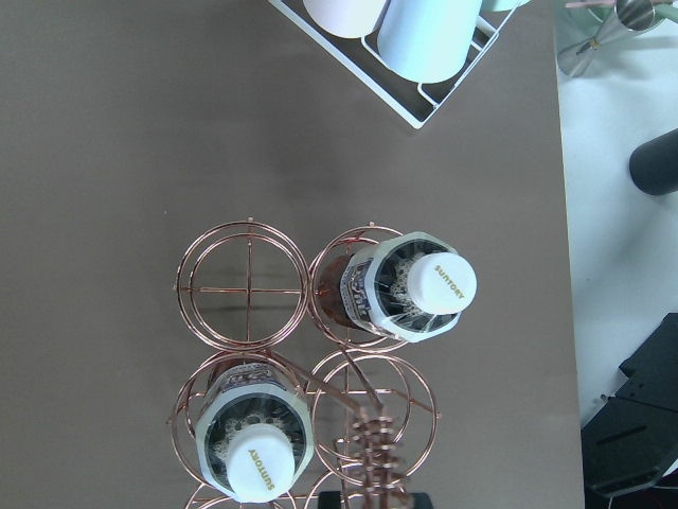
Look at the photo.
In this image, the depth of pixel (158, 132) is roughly 0.46 metres.
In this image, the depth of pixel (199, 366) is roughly 0.44 metres.
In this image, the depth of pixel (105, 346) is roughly 0.43 metres.
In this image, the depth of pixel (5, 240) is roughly 0.43 metres.
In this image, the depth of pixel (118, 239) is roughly 0.45 metres.
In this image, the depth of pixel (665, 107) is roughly 0.65 metres.
